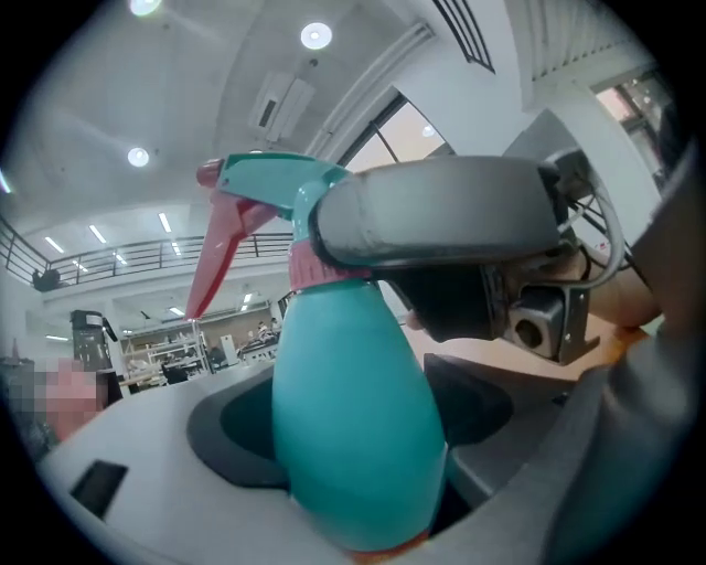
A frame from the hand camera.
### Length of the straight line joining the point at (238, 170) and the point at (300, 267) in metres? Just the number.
0.092

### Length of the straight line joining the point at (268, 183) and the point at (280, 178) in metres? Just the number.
0.008

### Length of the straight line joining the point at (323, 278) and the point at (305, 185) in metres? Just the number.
0.054

